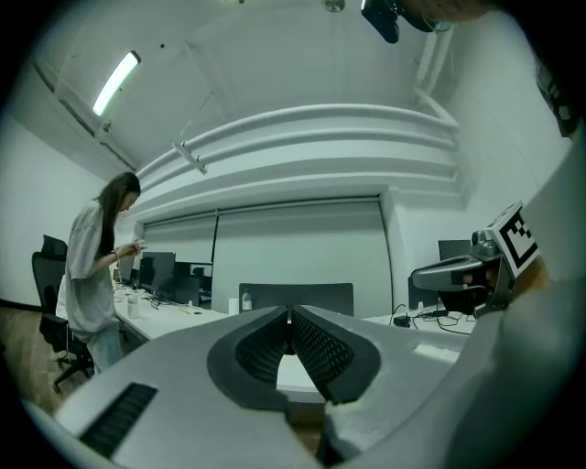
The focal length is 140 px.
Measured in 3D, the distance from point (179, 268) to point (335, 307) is 1.76 m.
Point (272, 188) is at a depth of 1.22 m.
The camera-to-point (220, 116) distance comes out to 1.50 m.
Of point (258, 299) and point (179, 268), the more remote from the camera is point (179, 268).
